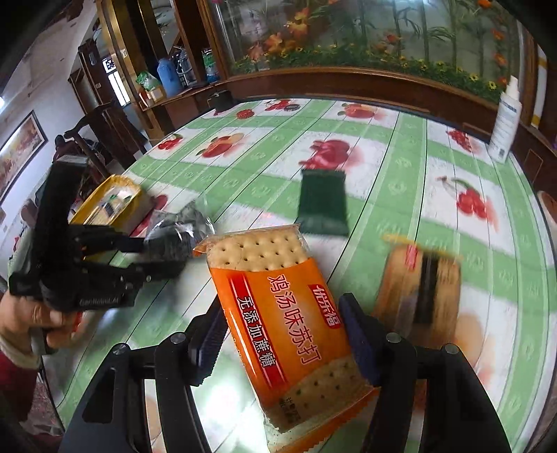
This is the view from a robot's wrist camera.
[request] Is the small black box located at x=221, y=101 nearer than 1100 millimetres to the camera or not? Answer yes or no.
[reply] Yes
[request] How far apart, point to point, are the small black box located at x=221, y=101 and the dark green packet located at x=324, y=202?
[reply] Around 488 millimetres
[request] Depth of the yellow box located at x=120, y=183 from the viewer?
[reply] Around 318 millimetres
[request] Quick check: how far is the yellow box located at x=120, y=183 from the blurred brown cracker pack located at x=421, y=289?
[reply] Around 482 millimetres
[request] Is the spot at x=105, y=285 more than 200 millimetres from where the picture was taken? Answer yes or no.
[reply] No
[request] Which one is closer to the lens, the dark green packet located at x=324, y=202 or the spot at x=375, y=237, in this image?
[reply] The spot at x=375, y=237
